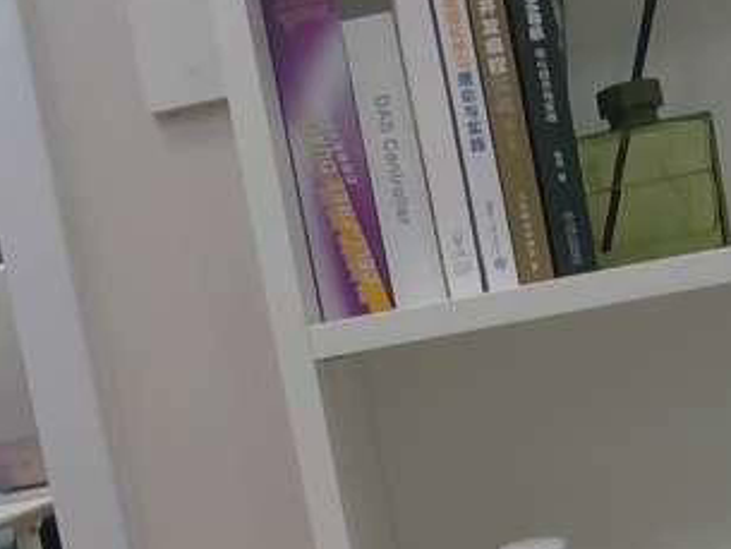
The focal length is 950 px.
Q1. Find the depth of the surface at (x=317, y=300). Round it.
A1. Close to 0.55 m.

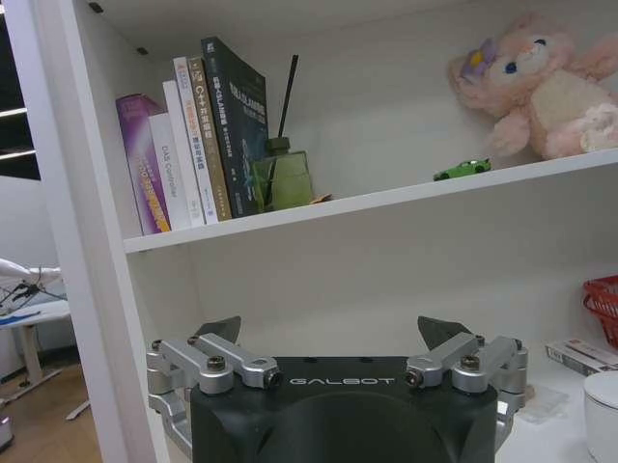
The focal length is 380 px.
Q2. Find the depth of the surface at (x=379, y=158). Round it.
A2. Close to 0.72 m.

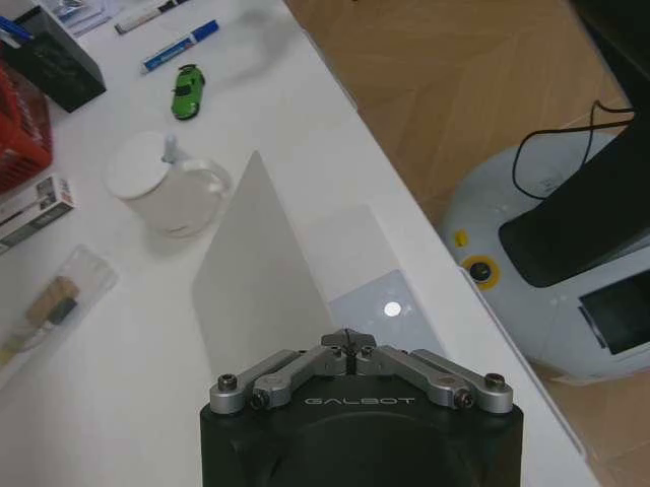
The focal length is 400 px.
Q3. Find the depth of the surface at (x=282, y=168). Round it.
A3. Close to 0.48 m.

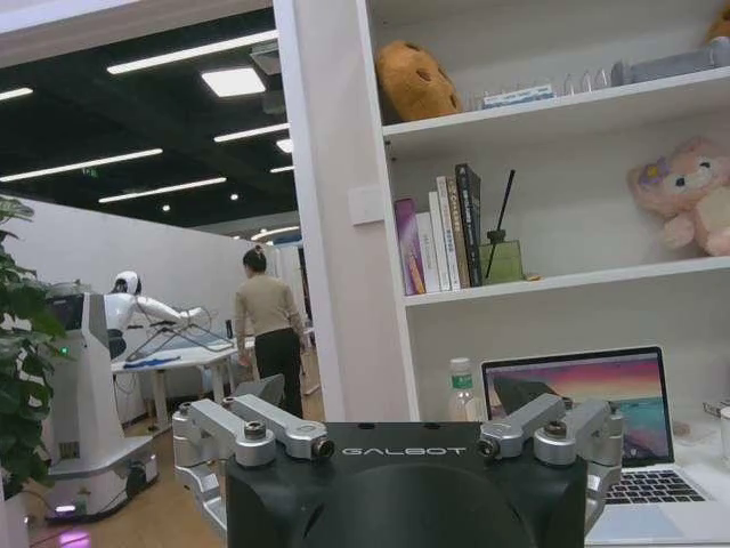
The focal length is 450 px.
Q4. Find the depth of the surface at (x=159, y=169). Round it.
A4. Close to 5.37 m.

